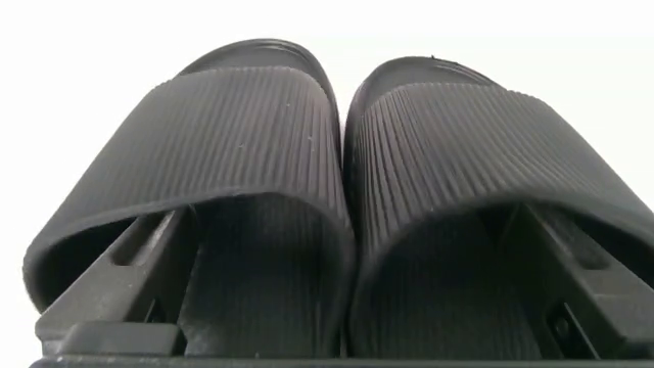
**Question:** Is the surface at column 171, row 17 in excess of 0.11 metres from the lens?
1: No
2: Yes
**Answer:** 2

